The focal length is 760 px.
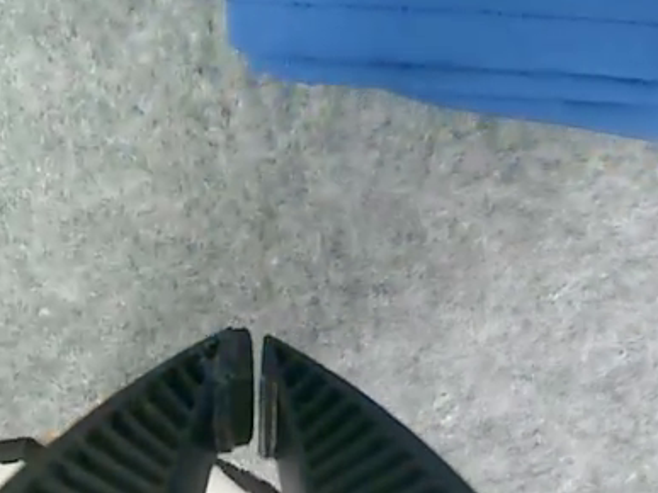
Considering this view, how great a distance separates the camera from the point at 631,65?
15.5 cm

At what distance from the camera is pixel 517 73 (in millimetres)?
157

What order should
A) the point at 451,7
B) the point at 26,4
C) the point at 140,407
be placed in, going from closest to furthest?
1. the point at 140,407
2. the point at 451,7
3. the point at 26,4

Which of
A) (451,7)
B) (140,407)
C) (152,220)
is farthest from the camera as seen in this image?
(152,220)

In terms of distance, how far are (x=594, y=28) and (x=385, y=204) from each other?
78mm

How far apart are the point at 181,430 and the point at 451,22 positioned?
0.09 meters

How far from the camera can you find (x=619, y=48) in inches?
6.07

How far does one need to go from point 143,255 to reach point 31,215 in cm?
3.3

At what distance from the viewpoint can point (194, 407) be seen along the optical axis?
0.369 ft

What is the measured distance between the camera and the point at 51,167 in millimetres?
209

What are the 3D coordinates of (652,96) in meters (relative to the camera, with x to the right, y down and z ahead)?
(0.066, -0.031, 0.159)

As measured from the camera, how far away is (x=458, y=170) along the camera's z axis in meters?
0.21

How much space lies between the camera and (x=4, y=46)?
19.5 cm

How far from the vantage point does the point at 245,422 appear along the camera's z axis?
0.12 metres

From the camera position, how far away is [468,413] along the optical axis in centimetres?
24.6

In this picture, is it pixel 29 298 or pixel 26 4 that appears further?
pixel 29 298

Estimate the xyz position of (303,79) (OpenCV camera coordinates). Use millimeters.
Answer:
(-5, -35, 160)

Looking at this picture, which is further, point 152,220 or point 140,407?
point 152,220

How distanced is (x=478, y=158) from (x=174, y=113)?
8.3cm

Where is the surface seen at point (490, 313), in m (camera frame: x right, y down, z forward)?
(0.048, 0.020, 0.230)

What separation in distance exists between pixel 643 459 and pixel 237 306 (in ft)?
0.46

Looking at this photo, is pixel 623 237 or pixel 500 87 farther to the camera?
pixel 623 237

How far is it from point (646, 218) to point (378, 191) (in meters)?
0.08
